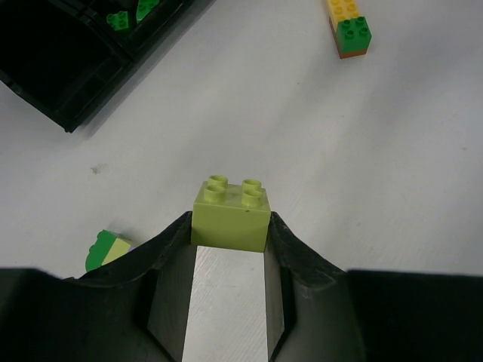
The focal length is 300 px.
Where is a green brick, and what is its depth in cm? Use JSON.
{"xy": [355, 35], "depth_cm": 33.9}
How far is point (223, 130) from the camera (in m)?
0.357
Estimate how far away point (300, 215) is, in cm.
31.3
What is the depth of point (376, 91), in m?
0.343
